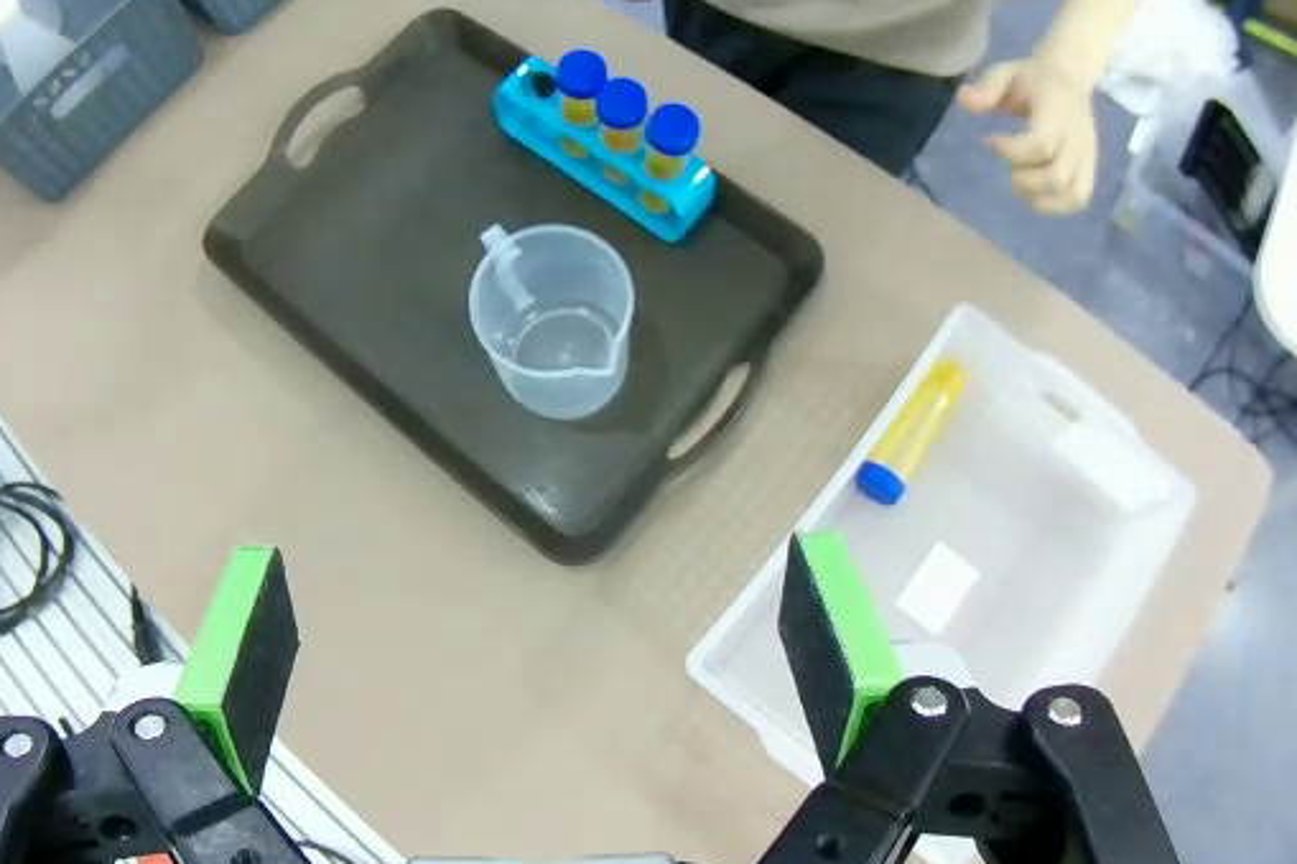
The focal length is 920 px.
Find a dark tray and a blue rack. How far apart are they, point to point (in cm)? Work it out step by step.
Dark tray: at (355, 243), depth ≈ 69.6 cm
Blue rack: at (526, 100), depth ≈ 66.2 cm
Offset across the image ≈ 16.5 cm
Depth offset = 69.6 − 66.2 = 3.4 cm
Total distance = √(offset across the image² + depth offset²) = √(16.5² + 3.4²) = 16.8 cm
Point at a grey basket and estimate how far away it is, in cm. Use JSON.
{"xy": [49, 133], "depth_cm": 69.4}
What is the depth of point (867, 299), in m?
0.633
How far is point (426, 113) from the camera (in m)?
0.735
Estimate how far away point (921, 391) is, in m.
0.575
